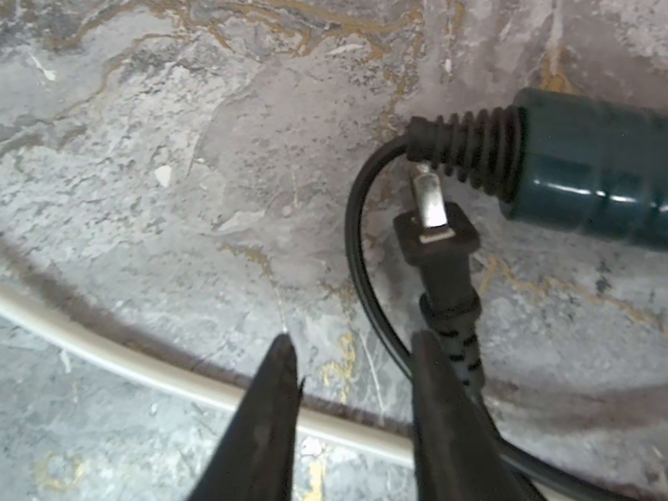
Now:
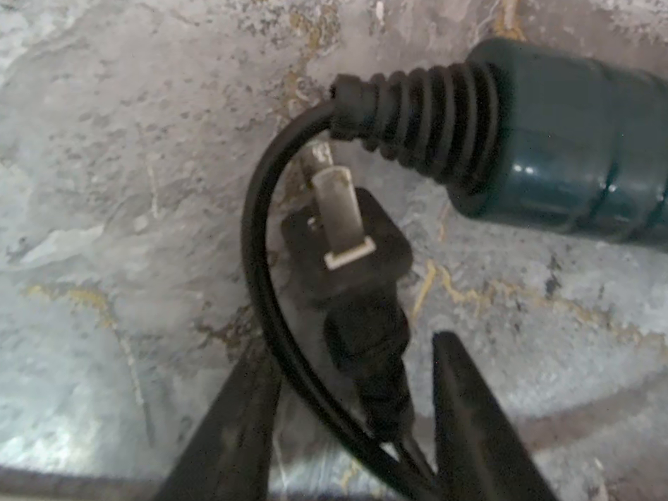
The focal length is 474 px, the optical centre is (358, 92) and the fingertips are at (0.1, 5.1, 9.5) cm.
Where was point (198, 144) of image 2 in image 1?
[322, 159]
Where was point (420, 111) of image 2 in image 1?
[466, 141]
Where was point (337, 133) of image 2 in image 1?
[410, 156]
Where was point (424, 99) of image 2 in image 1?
[469, 133]
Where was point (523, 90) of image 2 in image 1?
[535, 127]
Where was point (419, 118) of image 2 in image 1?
[465, 146]
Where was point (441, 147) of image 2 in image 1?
[480, 166]
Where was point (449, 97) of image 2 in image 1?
[487, 131]
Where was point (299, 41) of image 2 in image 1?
[390, 89]
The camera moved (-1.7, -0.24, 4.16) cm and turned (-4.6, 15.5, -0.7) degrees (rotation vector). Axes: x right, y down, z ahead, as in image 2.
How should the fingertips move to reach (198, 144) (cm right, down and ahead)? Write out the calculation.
In image 1: (322, 159)
Lens distortion: small, but non-square pixels can throw off triangulation
Estimated depth ≈ 9.8 cm
Right of the camera = (x - centre x) · depth / focal length = (198 - 358) · 9.8 / 474 = -3.3 cm
Down from the camera = (y - centre y) · depth / focal length = (144 - 92) · 9.8 / 474 = 1.1 cm
Offset = (right, down, depth) - fingertips = (-3.3, 1.1, 9.8) - (0.1, 5.1, 9.5) = (-3.4, -4.0, 0.3) cm
Would closing now pinch that exact spot? no
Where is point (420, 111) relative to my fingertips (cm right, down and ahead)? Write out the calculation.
In image 1: (466, 141)
Lens distortion: small
Without the rotation = (466, 141) rotated by (4.6, -15.5, 0.7) degrees = (335, 102)
Disparity in x = 335 - 420 = -85 px
Pixels from centre = 335 - 358 = -23 px
Depth = (focal length · move right - pixels from centre · move ahead) / disparity = (474 · (-1.7) - (-23) · 4.16) / (-85) = (-805.8 - (-95.68)) / (-85) = -710.12 / (-85) = 8.4 cm
Right of the camera = (x - centre x) · depth / focal length = (420 - 358) · 8.4 / 474 = 1.1 cm
Down from the camera = (y - centre y) · depth / focal length = (111 - 92) · 8.4 / 474 = 0.3 cm
Offset = (right, down, depth) - fingertips = (1.1, 0.3, 8.4) - (0.1, 5.1, 9.5) = (1.0, -4.8, -1.1) cm
Would closing now pinch that exact spot? no
